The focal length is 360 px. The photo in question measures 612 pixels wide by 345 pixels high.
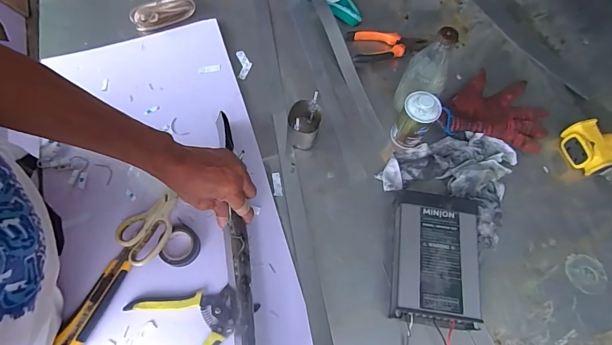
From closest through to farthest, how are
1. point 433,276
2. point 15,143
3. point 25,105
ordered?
point 25,105, point 433,276, point 15,143

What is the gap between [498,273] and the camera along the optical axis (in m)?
0.542

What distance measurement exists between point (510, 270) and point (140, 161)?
0.535m

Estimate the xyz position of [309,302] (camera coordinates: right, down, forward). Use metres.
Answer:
(0.004, 0.178, 0.498)

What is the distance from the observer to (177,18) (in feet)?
2.273

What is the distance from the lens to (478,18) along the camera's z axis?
0.735m

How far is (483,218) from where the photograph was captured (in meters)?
0.563

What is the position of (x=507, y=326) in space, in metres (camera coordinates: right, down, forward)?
(0.282, 0.216, 0.511)

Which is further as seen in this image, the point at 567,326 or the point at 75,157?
the point at 75,157

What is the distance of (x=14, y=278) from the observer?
32.0cm

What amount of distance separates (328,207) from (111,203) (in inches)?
12.90

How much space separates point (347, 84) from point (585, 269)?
47.7 centimetres

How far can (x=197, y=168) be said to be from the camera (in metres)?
0.434

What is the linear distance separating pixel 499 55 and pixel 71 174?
78.7cm

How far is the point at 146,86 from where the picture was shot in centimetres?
64.0

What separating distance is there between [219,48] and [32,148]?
1.136 feet

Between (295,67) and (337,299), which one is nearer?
(337,299)

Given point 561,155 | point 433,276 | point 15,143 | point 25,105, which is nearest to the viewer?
point 25,105

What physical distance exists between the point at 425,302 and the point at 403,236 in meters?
0.091

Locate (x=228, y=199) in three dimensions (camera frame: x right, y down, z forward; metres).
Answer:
(-0.097, 0.034, 0.454)

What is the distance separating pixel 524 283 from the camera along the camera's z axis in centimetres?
53.9

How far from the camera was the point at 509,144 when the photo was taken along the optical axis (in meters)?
0.620

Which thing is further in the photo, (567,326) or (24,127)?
(567,326)
